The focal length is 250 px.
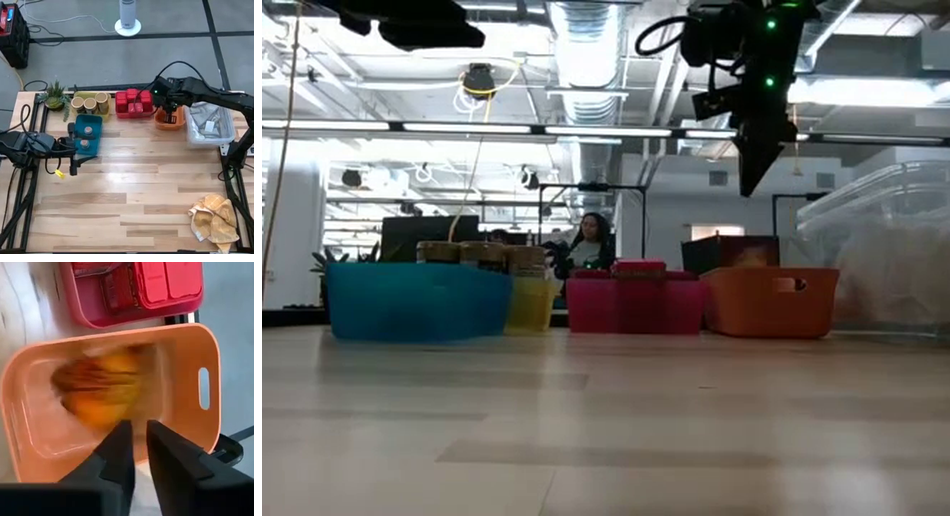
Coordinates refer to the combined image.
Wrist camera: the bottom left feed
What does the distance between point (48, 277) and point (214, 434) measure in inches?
8.84

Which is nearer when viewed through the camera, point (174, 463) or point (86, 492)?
point (86, 492)

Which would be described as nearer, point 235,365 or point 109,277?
point 109,277

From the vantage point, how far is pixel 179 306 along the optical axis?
8.36 inches

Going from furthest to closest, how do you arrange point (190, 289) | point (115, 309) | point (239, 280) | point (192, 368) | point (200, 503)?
1. point (239, 280)
2. point (192, 368)
3. point (115, 309)
4. point (190, 289)
5. point (200, 503)

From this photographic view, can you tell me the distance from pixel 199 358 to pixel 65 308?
146 millimetres

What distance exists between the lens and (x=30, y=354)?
0.605 ft

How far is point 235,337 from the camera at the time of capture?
1.510 meters

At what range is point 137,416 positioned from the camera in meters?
0.285

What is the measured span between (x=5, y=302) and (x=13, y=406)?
0.094m

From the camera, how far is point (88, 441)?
0.274 metres

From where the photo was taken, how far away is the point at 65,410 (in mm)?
260

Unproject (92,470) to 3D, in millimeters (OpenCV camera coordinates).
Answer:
(-9, 21, 63)

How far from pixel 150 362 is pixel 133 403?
0.165ft

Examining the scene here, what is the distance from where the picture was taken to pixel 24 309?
9.00 inches

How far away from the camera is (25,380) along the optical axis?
0.237 m

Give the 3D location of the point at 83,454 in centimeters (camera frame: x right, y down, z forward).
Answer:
(-4.7, 7.0, 26.6)
